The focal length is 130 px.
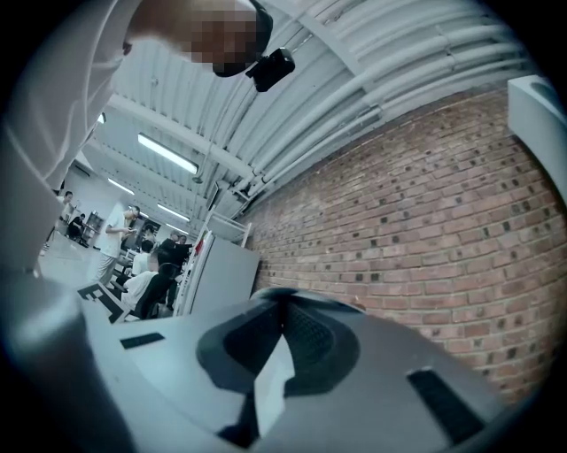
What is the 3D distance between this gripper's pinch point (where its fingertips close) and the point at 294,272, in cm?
92.2

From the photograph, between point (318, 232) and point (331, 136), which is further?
point (331, 136)

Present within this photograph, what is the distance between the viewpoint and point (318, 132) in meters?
1.075

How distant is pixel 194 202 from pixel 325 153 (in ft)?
11.976

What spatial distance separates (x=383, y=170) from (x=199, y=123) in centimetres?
227.5

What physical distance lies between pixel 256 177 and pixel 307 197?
933 millimetres

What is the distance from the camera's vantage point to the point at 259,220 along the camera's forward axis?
6.447 feet

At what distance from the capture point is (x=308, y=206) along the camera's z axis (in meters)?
1.192

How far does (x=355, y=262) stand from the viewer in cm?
65.7

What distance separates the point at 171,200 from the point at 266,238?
443.8 cm

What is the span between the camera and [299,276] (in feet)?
3.044

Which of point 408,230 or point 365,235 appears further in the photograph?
point 365,235

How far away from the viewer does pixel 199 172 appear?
201.5 cm

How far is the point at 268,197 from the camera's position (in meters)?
2.080

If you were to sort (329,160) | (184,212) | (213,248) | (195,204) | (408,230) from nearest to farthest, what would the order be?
1. (408,230)
2. (213,248)
3. (329,160)
4. (195,204)
5. (184,212)

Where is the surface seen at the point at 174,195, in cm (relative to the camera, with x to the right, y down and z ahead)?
(-343.7, -99.8, 349.2)

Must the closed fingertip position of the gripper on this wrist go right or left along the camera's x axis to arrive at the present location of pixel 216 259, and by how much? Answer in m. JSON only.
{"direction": "left", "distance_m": 0.567}

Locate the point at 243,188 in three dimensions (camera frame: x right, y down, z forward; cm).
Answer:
(-66.0, -63.0, 208.3)

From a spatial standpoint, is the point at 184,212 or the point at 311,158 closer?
the point at 311,158

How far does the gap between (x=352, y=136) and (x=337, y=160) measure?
0.340 meters

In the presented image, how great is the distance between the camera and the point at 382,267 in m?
0.538

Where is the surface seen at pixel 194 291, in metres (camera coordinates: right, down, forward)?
(-0.704, 0.507, 0.882)

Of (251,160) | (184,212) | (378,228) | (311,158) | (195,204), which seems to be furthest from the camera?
(184,212)

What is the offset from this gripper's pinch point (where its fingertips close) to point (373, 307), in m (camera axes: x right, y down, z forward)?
(0.414, 0.311, 0.380)

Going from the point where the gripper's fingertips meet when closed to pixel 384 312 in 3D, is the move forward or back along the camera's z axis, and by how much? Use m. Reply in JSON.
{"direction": "forward", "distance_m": 0.331}

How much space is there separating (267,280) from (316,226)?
2.165ft

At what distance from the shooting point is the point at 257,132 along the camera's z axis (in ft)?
5.073
